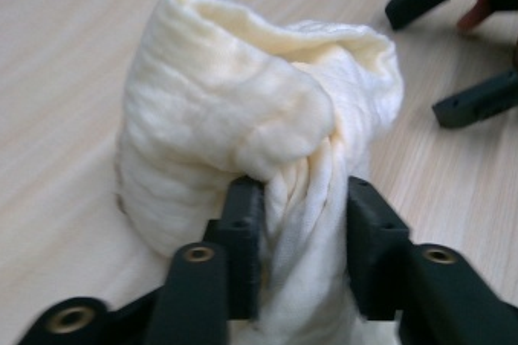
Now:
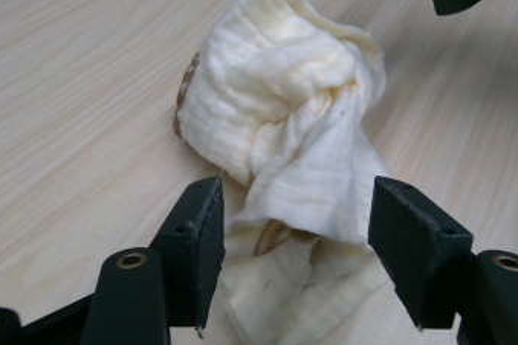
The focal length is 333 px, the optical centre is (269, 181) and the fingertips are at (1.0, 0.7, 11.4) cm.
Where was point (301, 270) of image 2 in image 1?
out of view
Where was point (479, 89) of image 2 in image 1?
[481, 127]
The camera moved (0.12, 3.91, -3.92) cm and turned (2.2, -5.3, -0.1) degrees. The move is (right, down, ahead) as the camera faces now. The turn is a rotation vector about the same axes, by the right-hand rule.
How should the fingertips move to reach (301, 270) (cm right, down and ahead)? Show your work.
Match in image 1: out of view, so can't triangulate
Depth ≈ 14.2 cm
Right of the camera = (x − centre x) × depth / focal length = (301 − 269) × 14.2 / 333 = 1.4 cm
Down from the camera = (y − centre y) × depth / focal length = (270 − 181) × 14.2 / 333 = 3.8 cm
From the fingertips = (right, down, depth) − fingertips = (1.4, 3.8, 14.2) − (1.0, 0.7, 11.4) = (0.4, 3.1, 2.8) cm
Is that point where the fingertips would close? no
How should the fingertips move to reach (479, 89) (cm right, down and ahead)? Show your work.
Match in image 1: (481, 127)
Lens distortion: small
Corrected for the turn = (481, 127) rotated by (-2.2, 5.3, 0.1) degrees = (526, 137)
Parallax in y = 137 − 89 = 48 px
Pixels from centre = 137 − 181 = -44 px
Depth = (focal length × move down − pixels from centre × move ahead) / parallax = (333 × 3.91 − (-44) × (-3.92)) / 48 = (1302.03 − 172.48) / 48 = 1129.55 / 48 = 23.5 cm
Right of the camera ≈ 15.0 cm
Down from the camera ≈ -6.6 cm
From the fingertips = (right, down, depth) − fingertips = (15.0, -6.6, 23.5) − (1.0, 0.7, 11.4) = (14.0, -7.3, 12.1) cm
Is that point where the fingertips would close? no
